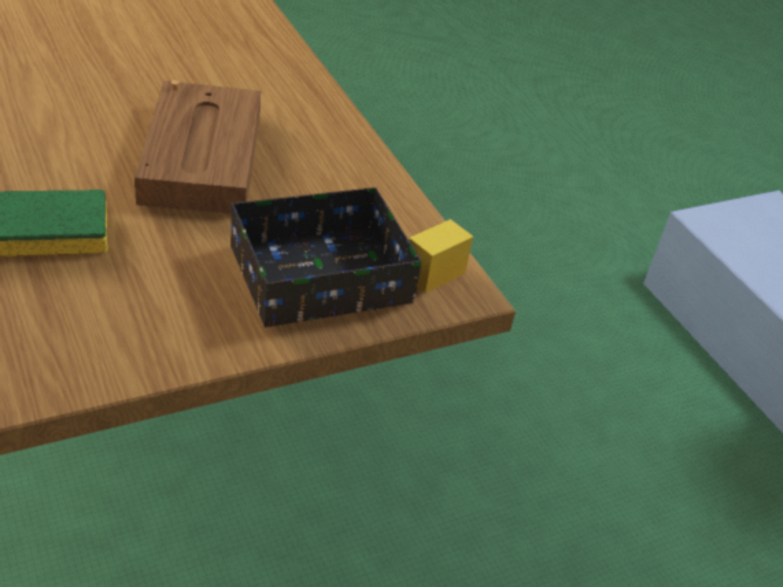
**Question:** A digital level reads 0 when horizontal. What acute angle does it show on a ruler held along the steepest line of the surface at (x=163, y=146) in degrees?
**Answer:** 0

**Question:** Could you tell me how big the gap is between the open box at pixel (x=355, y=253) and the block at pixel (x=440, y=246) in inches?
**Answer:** 0.2

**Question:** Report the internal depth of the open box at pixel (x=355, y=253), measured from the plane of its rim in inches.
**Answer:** 2.0

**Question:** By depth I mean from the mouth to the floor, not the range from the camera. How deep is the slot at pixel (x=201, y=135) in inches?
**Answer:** 0.2

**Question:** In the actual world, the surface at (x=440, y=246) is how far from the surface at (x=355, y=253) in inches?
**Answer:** 3.8

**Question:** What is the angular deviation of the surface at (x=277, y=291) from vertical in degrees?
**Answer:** 0

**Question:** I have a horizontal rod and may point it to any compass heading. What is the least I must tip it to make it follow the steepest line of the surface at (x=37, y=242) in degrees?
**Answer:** 86

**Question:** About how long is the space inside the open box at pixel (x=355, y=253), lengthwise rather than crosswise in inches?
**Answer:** 5.7

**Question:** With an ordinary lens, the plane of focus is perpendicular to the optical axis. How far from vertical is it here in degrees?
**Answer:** 40

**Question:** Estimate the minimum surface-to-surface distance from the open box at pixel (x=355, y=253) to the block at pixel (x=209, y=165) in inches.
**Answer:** 1.9

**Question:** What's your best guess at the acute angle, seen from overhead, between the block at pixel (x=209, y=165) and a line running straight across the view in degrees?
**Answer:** 89

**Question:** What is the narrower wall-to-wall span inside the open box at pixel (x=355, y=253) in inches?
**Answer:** 4.6

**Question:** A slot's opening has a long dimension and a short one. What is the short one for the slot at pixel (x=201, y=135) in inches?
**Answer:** 1.0

